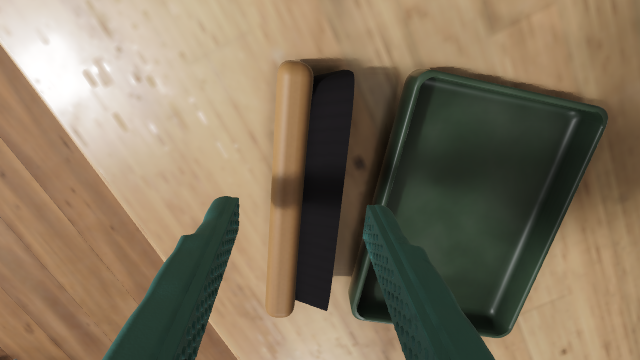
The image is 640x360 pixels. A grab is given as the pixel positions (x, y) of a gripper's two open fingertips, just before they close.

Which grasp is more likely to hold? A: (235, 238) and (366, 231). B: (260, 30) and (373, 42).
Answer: A

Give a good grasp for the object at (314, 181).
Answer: [[255, 184], [354, 190]]

